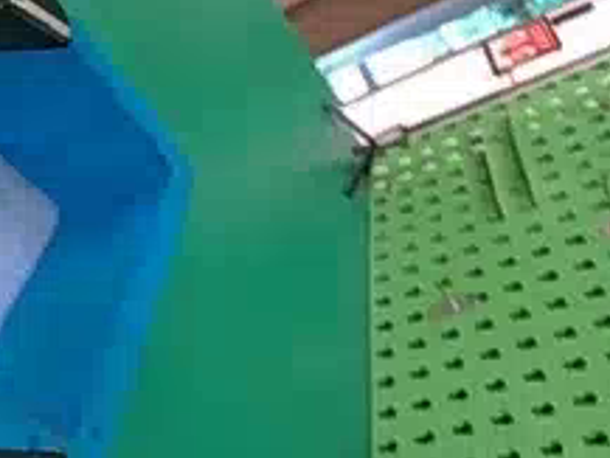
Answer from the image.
Work out how far the bin seen at (139, 245) is from the camera's viewpoint. (Unit: millimeters) A rough figure will do.
Answer:
355
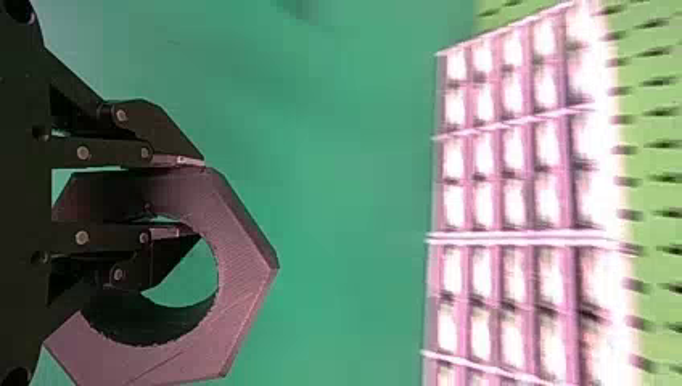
Work out how far the spot at pixel (264, 182) is from the camera's viewpoint. (Unit: millimeters) A rough figure will do.
Answer:
327
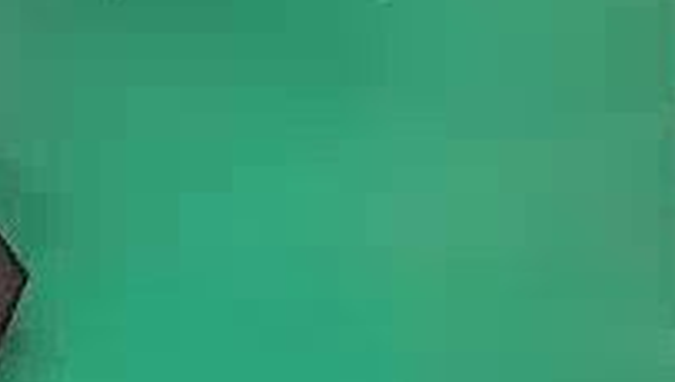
Work out how far the spot at pixel (487, 370) is from the camera's viewpoint. (Unit: millimeters) A rough figure will do.
Answer:
370
